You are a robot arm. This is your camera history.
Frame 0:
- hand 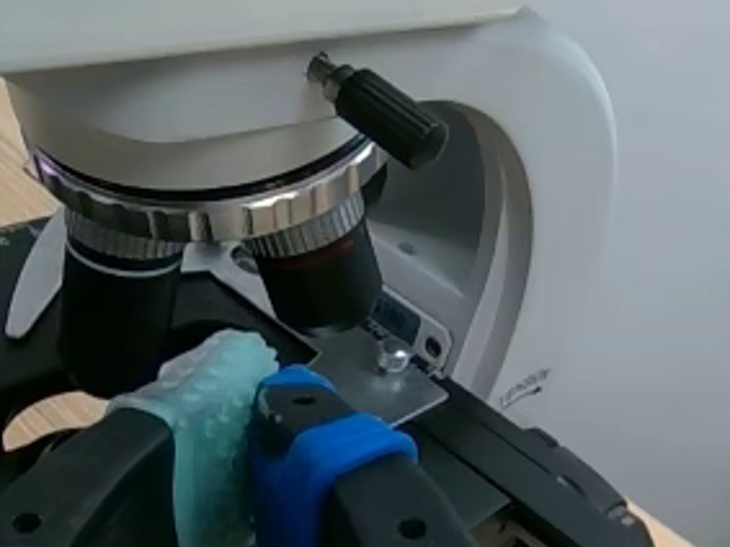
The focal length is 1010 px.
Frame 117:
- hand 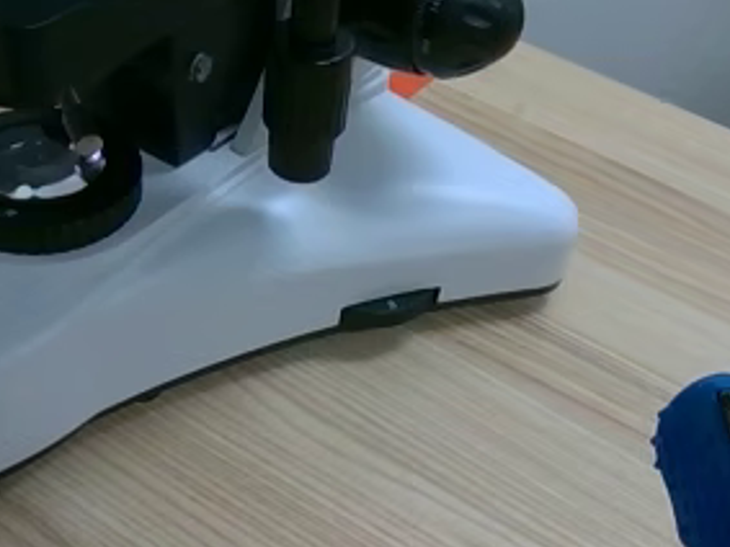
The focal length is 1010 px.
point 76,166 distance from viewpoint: 32.5 centimeters
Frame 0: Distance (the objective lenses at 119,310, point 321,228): 4.2 centimeters
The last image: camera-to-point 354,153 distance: 39.8 centimeters
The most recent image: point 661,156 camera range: 53.2 centimeters
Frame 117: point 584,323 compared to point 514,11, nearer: point 514,11
